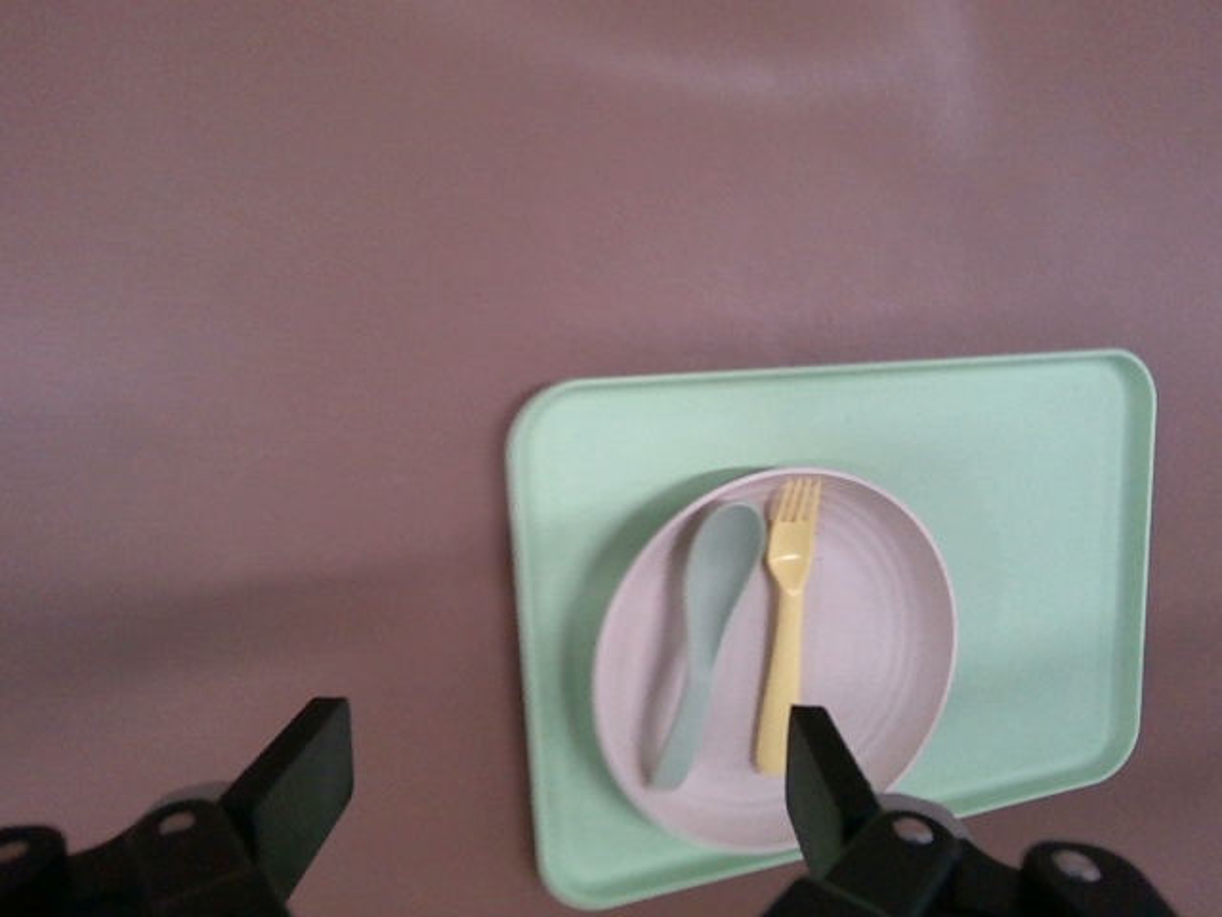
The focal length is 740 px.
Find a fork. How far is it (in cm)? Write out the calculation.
Position in the image: (795, 507)
Edge pixels: (766, 772), (798, 480)
Size in pixels = √((798 - 766)² + (772 - 480)²) = 294 px
Real size ≈ 15.0 cm
Depth = focal length × real size / size in pixels = 740 × 15.0 / 294 = 37.8 cm
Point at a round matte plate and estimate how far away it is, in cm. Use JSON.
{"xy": [881, 600], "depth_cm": 38.2}
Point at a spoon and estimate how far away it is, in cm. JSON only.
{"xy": [728, 545], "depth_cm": 34.9}
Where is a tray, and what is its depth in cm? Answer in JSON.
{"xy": [1020, 457], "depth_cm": 40.8}
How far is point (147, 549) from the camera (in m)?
0.299
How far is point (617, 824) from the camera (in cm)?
36.5
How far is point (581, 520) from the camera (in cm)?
34.2
